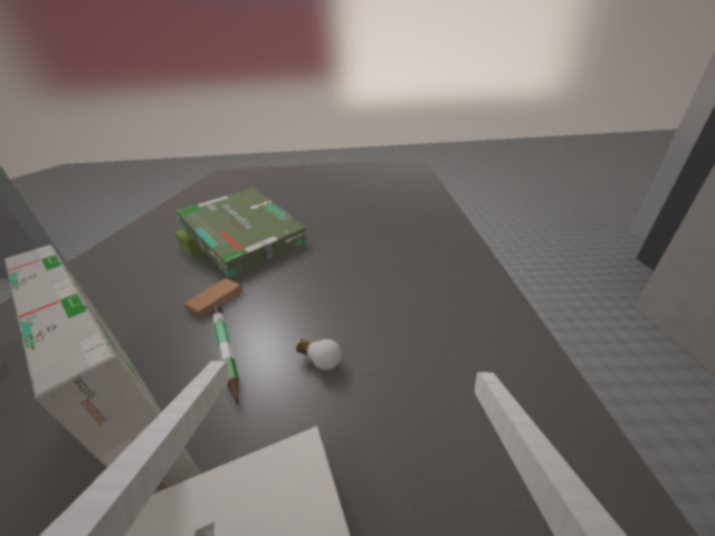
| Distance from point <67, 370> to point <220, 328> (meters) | 0.165 metres |
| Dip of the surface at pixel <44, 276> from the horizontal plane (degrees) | 0° |
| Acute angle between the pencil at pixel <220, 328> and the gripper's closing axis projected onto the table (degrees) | 60° |
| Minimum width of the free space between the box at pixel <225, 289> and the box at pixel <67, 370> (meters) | 0.063 metres |
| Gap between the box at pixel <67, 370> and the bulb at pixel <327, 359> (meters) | 0.095 metres |
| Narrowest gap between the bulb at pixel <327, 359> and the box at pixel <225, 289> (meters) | 0.123 metres |
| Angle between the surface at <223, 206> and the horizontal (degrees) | 15° |
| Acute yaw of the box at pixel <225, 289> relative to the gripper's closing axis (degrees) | 58° |
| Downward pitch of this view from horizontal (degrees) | 32° |
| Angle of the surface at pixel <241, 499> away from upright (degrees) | 90° |
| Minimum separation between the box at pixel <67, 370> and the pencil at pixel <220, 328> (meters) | 0.038 metres |
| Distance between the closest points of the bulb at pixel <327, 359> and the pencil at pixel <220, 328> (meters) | 0.048 metres |
